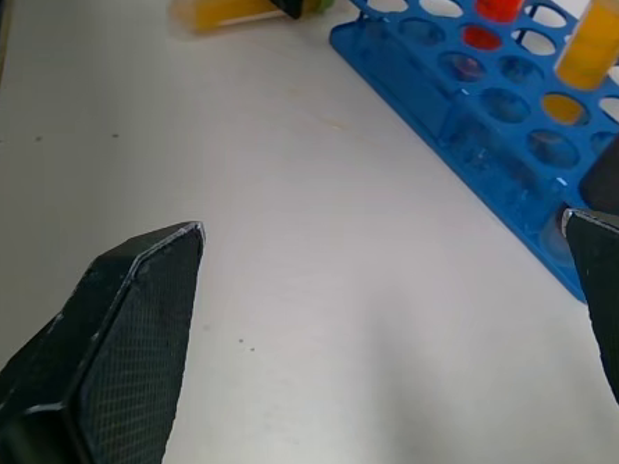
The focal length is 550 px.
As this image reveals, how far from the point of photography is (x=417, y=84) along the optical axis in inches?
12.07

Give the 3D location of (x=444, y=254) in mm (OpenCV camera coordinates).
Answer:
(67, 11, 271)

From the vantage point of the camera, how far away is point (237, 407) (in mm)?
214

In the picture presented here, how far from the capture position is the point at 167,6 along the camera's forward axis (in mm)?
358

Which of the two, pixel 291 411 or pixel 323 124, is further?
pixel 323 124

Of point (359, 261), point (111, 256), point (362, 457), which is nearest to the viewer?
point (111, 256)

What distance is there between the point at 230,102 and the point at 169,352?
252 mm

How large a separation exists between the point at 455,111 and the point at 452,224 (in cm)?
6.1

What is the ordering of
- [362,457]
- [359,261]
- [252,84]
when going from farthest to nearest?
[252,84] > [359,261] > [362,457]

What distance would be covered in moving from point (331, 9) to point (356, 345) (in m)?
0.254

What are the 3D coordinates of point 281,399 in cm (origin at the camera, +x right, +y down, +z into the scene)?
(-1.1, 6.5, 21.8)

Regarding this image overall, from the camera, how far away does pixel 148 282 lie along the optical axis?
0.248ft

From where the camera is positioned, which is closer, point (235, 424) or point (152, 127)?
point (235, 424)

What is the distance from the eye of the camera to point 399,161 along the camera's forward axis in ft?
1.004

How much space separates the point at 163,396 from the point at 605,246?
0.235ft

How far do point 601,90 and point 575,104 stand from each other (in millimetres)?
21

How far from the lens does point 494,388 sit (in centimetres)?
23.0

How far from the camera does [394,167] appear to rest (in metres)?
0.302

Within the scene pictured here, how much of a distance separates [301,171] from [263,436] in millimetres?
137

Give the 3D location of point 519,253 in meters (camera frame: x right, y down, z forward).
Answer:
(0.108, 0.011, 0.277)

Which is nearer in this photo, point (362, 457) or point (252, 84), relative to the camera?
point (362, 457)

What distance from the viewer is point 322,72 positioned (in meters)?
0.342

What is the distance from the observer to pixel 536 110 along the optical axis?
0.284m
